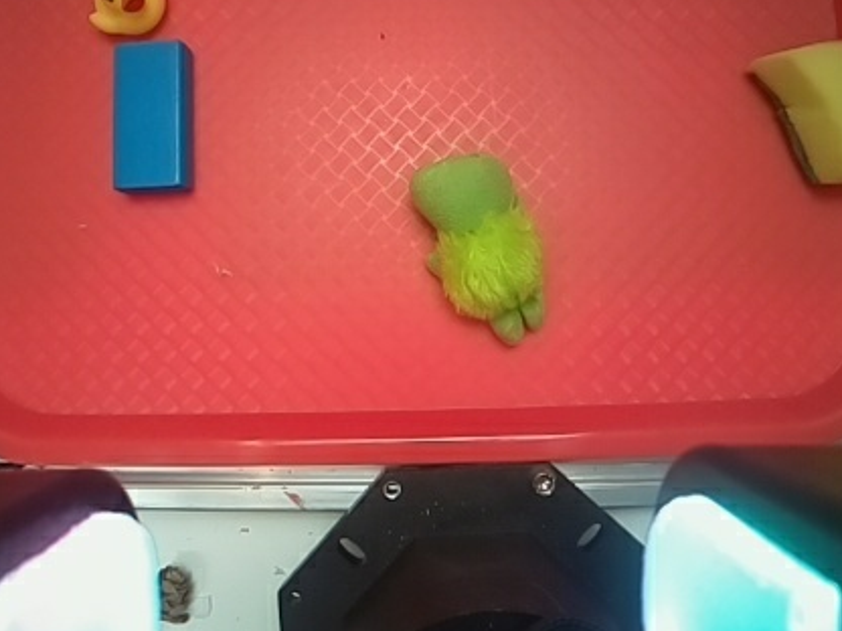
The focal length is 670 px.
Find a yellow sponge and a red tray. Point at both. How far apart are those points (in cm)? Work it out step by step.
Yellow sponge: at (834, 112), depth ≈ 25.1 cm
Red tray: at (656, 363), depth ≈ 27.0 cm
Difference in the image plane ≈ 11.9 cm
Depth difference = 27.0 - 25.1 = 1.9 cm
Total distance = sqrt(difference in the image plane^2 + depth difference^2) = sqrt(11.9^2 + 1.9^2) = 12.1 cm
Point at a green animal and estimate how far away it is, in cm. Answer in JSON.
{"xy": [480, 243], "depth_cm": 25.3}
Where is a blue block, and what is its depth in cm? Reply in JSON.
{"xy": [152, 116], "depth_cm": 27.0}
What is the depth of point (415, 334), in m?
0.273
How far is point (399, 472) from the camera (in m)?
0.269
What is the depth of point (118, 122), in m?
0.272
